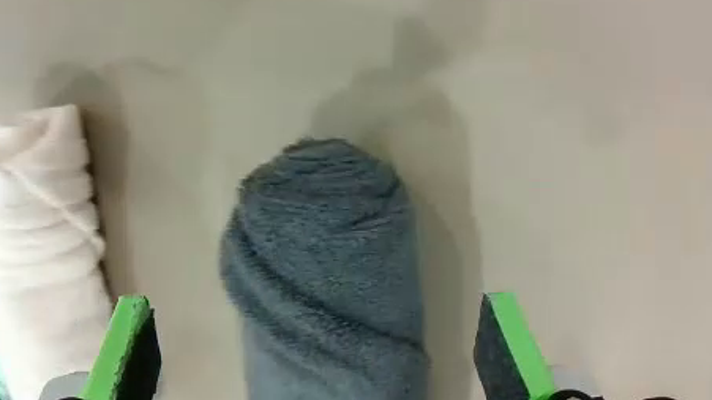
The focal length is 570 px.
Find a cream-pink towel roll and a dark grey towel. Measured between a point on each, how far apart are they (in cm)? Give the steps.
Cream-pink towel roll: at (30, 217), depth ~ 27.2 cm
Dark grey towel: at (318, 241), depth ~ 18.8 cm
Offset in the image plane ~ 15.3 cm
Depth offset = 27.2 - 18.8 = 8.4 cm
Total distance = sqrt(offset in the image plane**2 + depth offset**2) = sqrt(15.3**2 + 8.4**2) = 17.5 cm
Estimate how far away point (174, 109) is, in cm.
28.1
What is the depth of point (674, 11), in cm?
18.3
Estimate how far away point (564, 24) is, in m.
0.201
